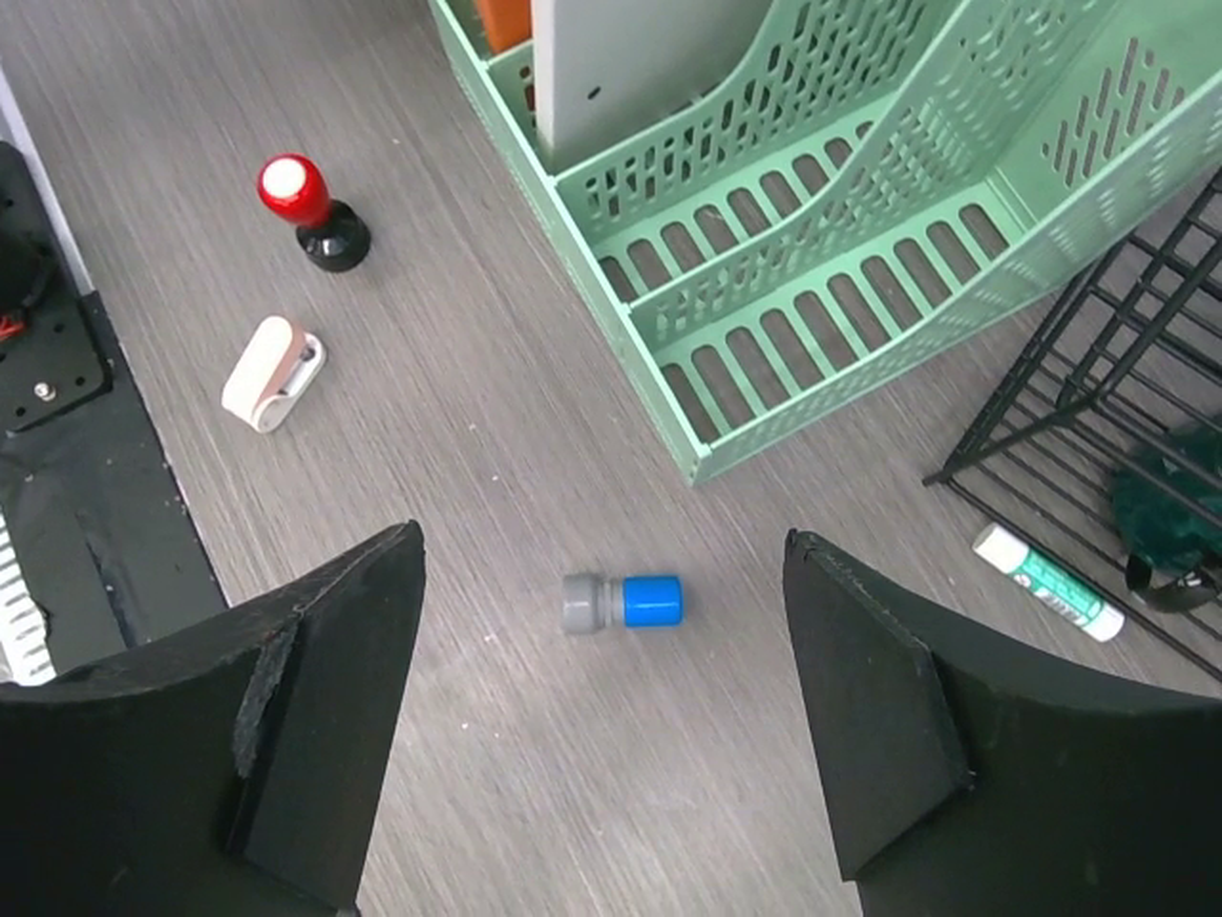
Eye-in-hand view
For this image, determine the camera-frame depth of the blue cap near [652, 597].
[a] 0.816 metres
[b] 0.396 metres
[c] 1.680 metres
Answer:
b
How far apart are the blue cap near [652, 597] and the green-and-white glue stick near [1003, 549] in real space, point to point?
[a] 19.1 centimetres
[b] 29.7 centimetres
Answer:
a
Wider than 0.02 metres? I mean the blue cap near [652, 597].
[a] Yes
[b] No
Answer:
a
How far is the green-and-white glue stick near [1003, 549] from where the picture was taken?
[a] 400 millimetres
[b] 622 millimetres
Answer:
a
